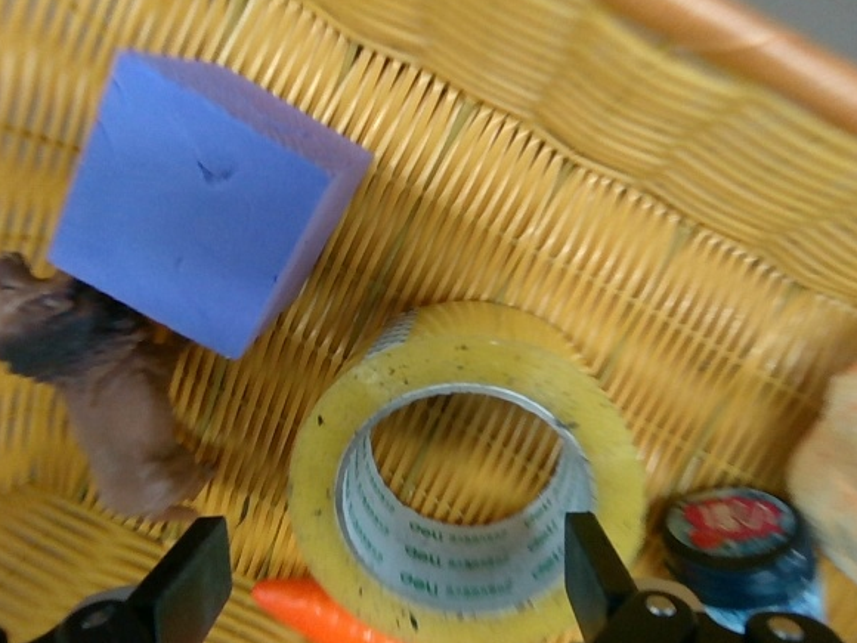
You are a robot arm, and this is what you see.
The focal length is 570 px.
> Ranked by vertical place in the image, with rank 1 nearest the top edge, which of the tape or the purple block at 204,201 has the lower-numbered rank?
the purple block
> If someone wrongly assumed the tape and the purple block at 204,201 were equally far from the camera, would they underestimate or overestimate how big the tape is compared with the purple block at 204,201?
underestimate
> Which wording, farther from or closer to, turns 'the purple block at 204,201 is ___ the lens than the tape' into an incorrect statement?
farther from
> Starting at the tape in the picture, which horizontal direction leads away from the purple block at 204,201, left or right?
right
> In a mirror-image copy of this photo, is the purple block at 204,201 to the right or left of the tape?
right
